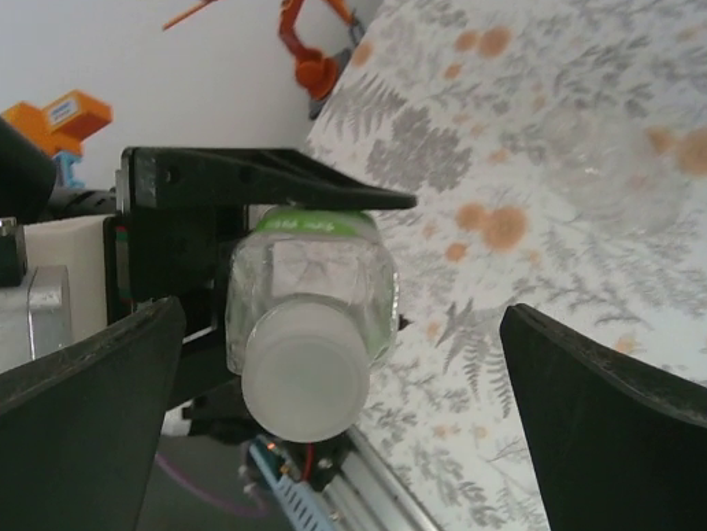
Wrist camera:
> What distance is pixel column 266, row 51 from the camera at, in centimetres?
75.3 centimetres
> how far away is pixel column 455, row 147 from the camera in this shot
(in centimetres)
58.4 centimetres
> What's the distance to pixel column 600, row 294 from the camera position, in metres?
0.440 metres
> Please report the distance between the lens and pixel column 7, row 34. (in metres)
0.579 metres
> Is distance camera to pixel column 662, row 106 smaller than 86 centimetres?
yes
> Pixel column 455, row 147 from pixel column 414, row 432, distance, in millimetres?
299 millimetres
